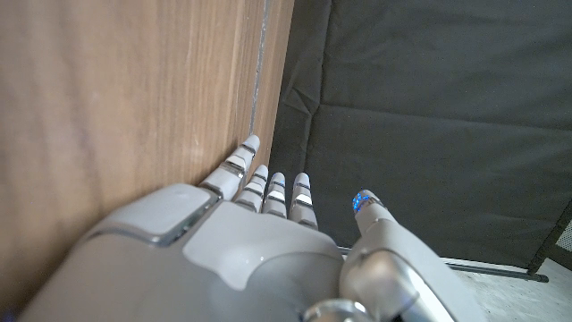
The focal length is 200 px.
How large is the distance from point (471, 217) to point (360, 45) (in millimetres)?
524

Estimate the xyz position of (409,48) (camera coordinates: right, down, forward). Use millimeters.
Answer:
(271, -248, 447)

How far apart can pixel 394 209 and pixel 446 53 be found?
369mm

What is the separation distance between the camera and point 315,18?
44.4 centimetres

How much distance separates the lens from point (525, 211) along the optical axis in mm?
534

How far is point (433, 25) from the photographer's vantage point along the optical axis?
0.43 meters

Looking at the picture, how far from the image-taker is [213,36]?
0.08 m

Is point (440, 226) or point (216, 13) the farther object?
point (440, 226)

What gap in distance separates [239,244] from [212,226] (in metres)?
0.01

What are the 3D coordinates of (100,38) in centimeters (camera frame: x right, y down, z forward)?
(-4.0, -2.5, 4.2)

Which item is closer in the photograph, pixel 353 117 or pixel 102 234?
pixel 102 234

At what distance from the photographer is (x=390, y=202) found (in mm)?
555

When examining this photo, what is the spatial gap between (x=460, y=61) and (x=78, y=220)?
0.64m

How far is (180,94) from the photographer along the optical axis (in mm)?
71

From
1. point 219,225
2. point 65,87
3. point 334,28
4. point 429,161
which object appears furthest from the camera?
point 429,161

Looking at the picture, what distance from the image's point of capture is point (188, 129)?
81 millimetres

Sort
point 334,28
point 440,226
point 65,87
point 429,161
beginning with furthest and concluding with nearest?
point 440,226
point 429,161
point 334,28
point 65,87

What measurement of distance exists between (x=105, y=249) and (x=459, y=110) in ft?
2.10

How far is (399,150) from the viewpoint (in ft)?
1.69

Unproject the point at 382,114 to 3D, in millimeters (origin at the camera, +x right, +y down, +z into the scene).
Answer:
(229, -123, 492)

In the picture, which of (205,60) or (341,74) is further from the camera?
(341,74)

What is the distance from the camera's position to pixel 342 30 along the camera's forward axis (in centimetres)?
44.7

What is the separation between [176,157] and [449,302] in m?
0.10
